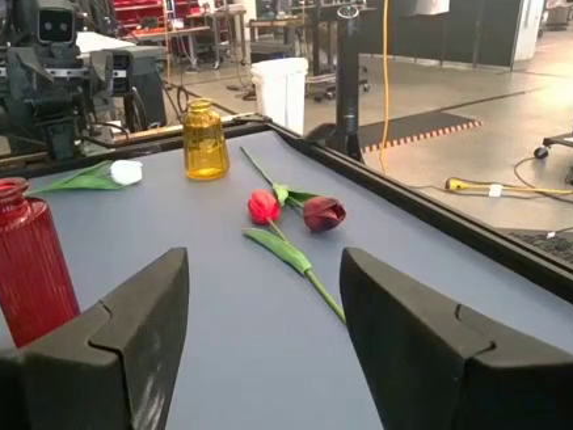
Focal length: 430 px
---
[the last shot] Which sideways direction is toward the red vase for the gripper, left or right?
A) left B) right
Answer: A)
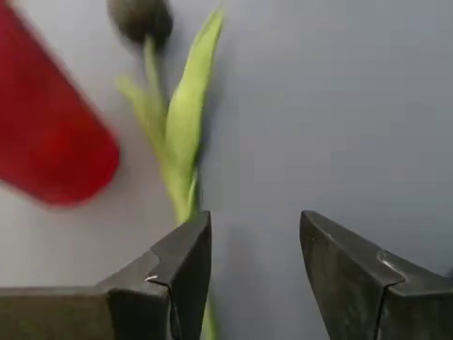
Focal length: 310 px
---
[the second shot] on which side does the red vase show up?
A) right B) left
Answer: B)
